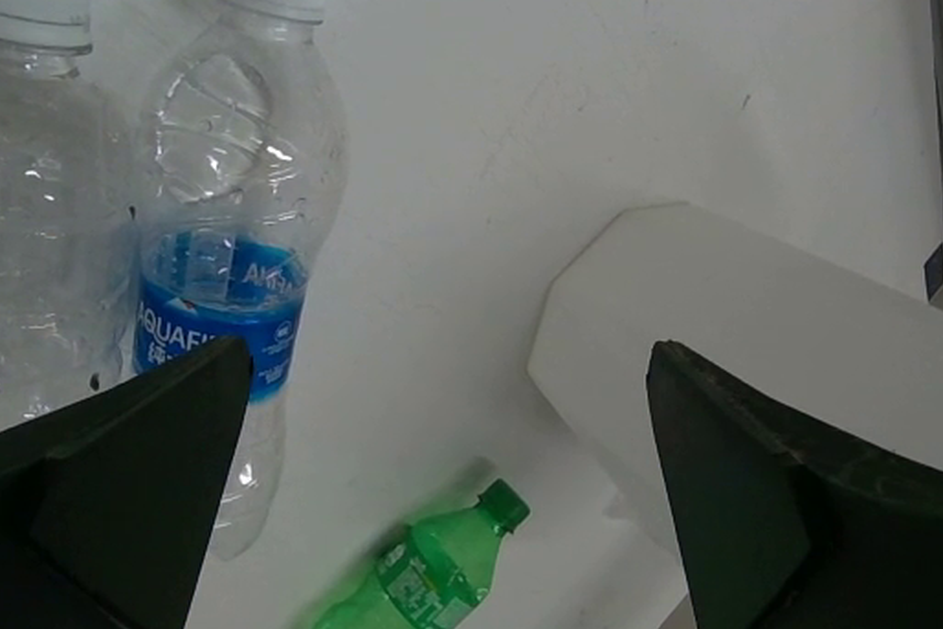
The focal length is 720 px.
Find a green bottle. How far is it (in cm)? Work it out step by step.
Location: (430, 578)
Opposite edges: (382, 555), (454, 626)
Apparent span = sqrt((454 - 382)**2 + (626 - 555)**2) = 101 px
Actual span ~ 6.0 cm
Depth = focal length * actual span / apparent span = 720 * 6.0 / 101 = 42.8 cm
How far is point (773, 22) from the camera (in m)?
0.42
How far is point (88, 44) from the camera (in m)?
0.20
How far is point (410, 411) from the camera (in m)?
0.41
